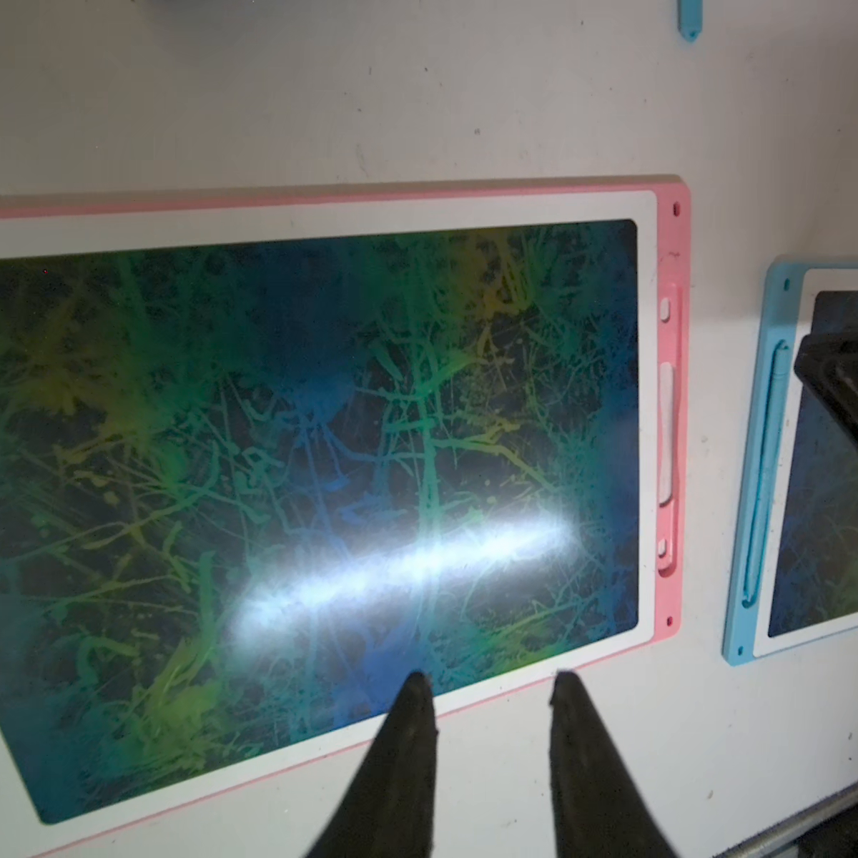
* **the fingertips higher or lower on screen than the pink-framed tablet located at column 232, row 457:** lower
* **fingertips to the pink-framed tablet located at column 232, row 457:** 11.1 centimeters
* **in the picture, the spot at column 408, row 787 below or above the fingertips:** below
